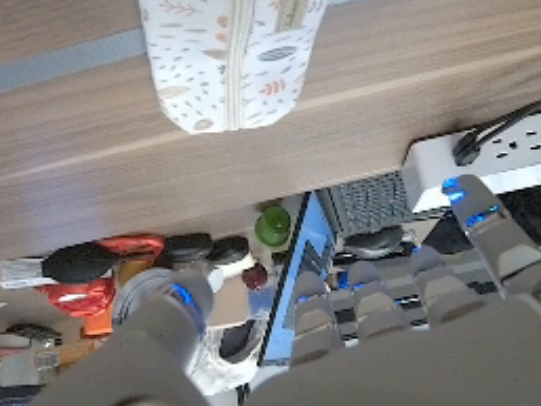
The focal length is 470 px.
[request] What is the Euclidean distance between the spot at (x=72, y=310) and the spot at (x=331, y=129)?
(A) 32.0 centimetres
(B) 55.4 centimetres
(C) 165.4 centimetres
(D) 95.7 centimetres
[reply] (B) 55.4 centimetres
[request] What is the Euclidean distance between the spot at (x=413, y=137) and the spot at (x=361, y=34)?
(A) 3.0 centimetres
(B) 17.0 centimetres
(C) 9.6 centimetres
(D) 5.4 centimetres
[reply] (B) 17.0 centimetres
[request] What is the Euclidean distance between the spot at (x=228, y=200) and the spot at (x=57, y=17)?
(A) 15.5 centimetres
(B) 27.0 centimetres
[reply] (B) 27.0 centimetres
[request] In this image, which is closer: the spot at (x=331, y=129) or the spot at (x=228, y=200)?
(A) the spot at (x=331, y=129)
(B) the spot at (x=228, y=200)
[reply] (A) the spot at (x=331, y=129)
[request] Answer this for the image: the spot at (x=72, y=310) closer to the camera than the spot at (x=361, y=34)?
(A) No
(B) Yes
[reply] (A) No
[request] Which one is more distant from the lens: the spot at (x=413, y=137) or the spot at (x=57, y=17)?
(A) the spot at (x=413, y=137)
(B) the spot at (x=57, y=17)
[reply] (A) the spot at (x=413, y=137)
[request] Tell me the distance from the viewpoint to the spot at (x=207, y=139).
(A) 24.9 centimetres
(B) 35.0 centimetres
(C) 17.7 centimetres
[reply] (B) 35.0 centimetres
